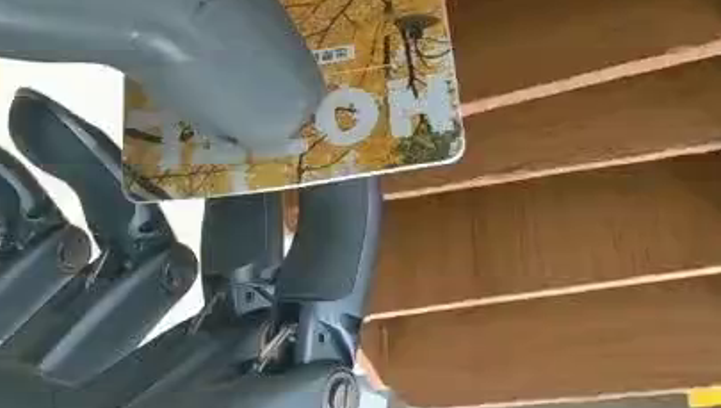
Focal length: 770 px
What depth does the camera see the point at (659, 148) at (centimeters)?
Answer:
Around 16.7 centimeters.
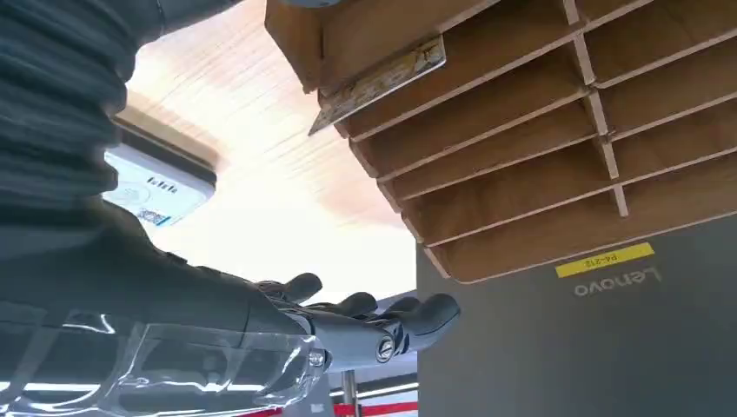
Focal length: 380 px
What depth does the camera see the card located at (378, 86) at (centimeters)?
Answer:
Around 13.3 centimeters.
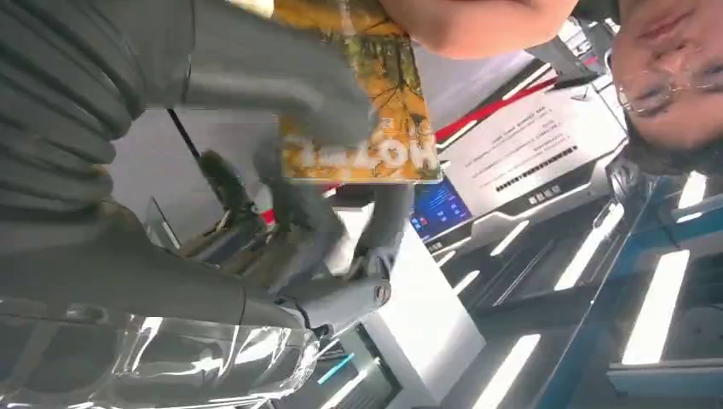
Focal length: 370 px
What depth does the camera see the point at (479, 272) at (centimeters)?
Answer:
Around 599.3 centimeters.
